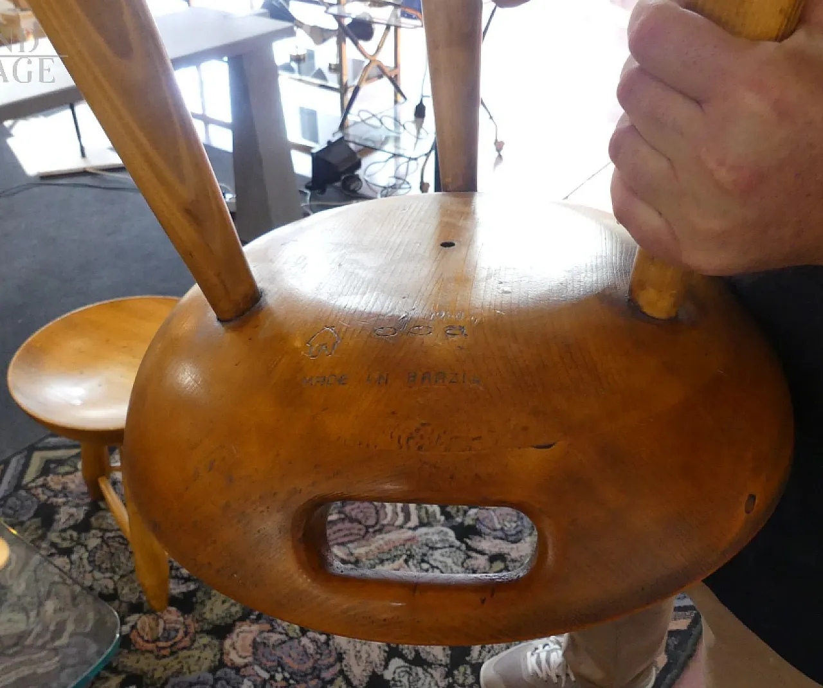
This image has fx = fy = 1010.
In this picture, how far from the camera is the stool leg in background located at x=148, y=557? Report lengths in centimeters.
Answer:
166.6 centimeters.
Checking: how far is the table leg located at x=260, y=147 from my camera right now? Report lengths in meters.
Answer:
2.433 meters.
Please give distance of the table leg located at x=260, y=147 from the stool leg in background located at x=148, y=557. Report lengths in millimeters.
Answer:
1130 millimeters.
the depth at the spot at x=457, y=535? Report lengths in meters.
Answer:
1.856 meters.
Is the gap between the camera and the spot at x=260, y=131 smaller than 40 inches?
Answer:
No.
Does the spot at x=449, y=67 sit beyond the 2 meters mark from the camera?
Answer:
No.
